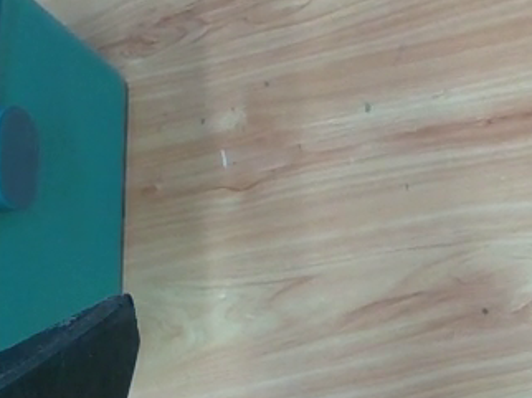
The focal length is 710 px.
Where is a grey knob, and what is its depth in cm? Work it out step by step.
Position in the image: (9, 137)
Endpoints: (6, 106), (6, 210)
Size in the image = 210 - 106 = 104 px
Real size ≈ 4.6 cm
Depth = focal length · real size / size in the image = 710 · 4.6 / 104 = 31.4 cm
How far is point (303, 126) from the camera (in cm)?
42.4
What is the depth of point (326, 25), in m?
0.436
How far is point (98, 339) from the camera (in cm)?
12.7
